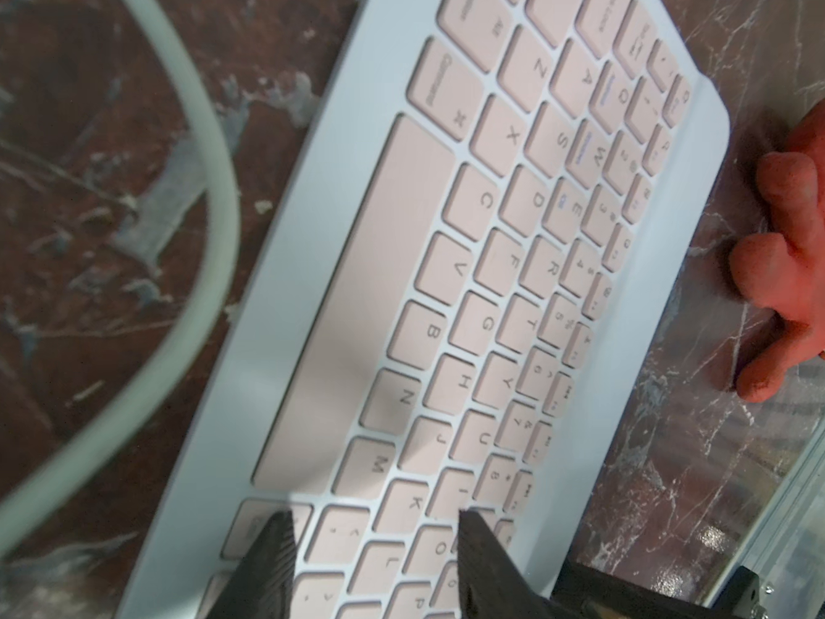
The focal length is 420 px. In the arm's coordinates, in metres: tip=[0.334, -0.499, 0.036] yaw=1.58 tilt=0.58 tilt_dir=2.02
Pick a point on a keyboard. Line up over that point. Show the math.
Keyboard: pixel (425, 374)
Going straight down, the gripper lands at: (352, 501)
Error right in the picture ≈ 0.021 m
Error up in the picture ≈ 0.028 m
Picture right, in the arm's axes = (cos(yaw), sin(yaw)) = (cos(1.58), sin(1.58)) = (-0.009, 1.000)
Picture up, in the arm's axes = (-sin(yaw), cos(yaw)) = (-1.000, -0.009)
Move = error right * picture right + error up * picture up = 0.021 * (-0.009, 1.000) + 0.028 * (-1.000, -0.009) = (-0.028, 0.021) m
Goal = tip + move = (0.334, -0.499) + (-0.028, 0.021) = (0.306, -0.478) m
Length of the move = sqrt((-0.028)^2 + 0.021^2) = 0.035 m
Already lined up (within 0.02 m)? 0.035 >= 0.02, so no
